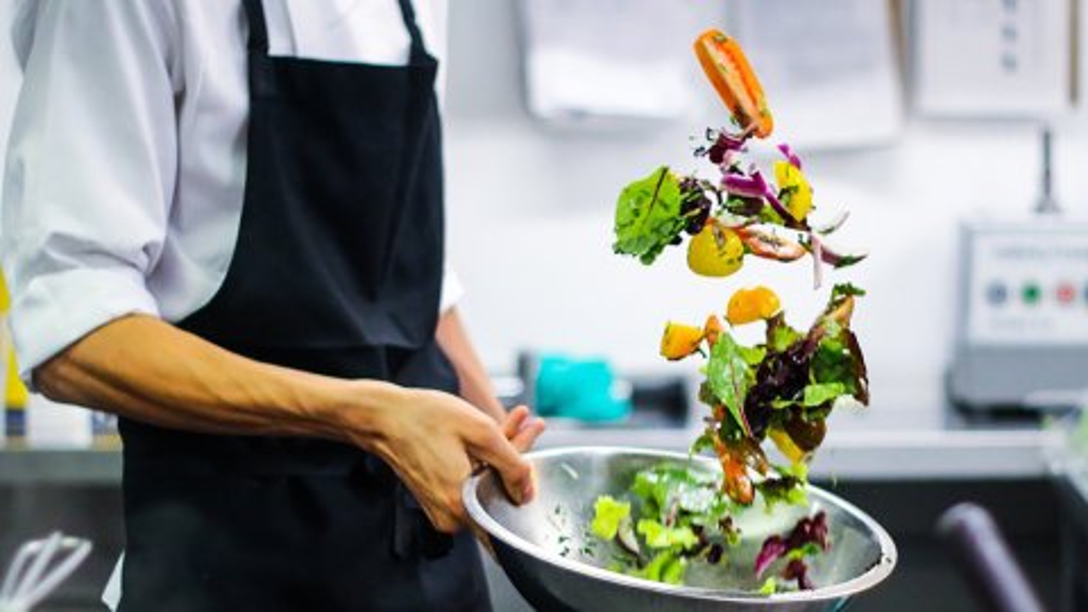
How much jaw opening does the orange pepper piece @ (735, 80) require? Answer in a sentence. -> The physical width of the orange pepper piece @ (735, 80) comes out to 0.1 feet.
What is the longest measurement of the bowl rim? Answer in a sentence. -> The physical length of the bowl rim comes to roughly 0.9 feet.
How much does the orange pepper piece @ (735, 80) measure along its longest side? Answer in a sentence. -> The length of the orange pepper piece @ (735, 80) is about 0.3 feet.
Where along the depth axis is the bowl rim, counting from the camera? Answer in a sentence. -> The z-distance from the camera to the bowl rim is 4.4 feet.
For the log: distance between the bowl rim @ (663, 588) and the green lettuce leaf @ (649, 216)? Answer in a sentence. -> The real-world distance between the bowl rim @ (663, 588) and the green lettuce leaf @ (649, 216) is approximately 0.8 feet.
